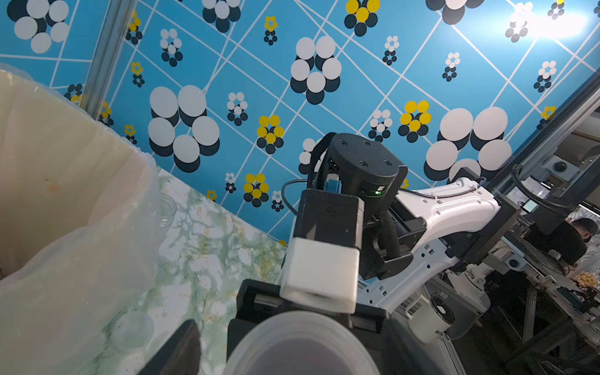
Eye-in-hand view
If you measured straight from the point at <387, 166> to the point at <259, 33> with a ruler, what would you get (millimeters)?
571 mm.
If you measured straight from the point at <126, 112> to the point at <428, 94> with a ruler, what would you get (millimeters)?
809 mm.
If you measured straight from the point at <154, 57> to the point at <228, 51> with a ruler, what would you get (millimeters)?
197 mm.
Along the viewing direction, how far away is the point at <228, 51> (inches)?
26.5 in.
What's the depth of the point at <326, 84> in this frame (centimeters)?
69.9 cm.
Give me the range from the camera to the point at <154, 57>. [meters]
0.685 m.
